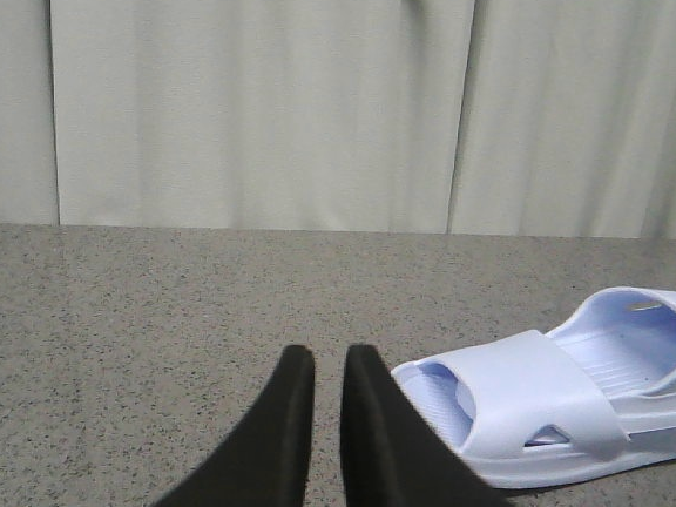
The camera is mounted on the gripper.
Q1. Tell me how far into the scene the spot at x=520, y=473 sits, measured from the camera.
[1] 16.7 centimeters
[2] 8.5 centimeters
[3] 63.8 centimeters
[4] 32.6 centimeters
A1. 4

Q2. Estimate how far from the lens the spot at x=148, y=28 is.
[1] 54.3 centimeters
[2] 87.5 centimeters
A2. 1

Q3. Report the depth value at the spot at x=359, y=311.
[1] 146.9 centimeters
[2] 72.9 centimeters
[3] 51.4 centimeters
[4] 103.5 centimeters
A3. 3

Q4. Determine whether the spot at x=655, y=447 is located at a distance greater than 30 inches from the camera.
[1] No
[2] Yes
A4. 1

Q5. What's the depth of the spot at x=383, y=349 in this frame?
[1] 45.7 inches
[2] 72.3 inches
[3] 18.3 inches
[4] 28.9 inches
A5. 3

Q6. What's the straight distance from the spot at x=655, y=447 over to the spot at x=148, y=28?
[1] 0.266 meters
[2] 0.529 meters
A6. 2

